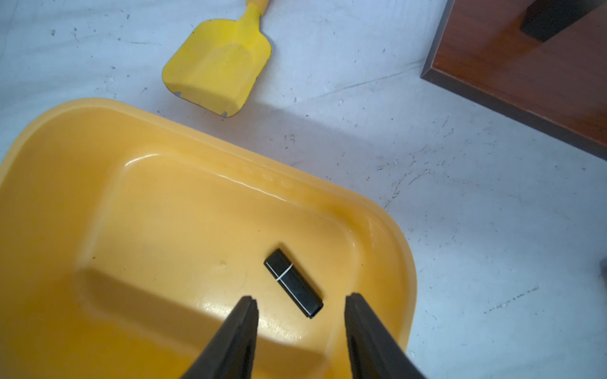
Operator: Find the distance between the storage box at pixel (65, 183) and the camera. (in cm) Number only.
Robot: 15.4
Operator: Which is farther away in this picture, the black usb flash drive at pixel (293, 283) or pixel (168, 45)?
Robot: pixel (168, 45)
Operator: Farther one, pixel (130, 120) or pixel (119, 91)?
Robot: pixel (119, 91)
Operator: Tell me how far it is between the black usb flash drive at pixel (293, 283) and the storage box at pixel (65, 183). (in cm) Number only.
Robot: 18.1
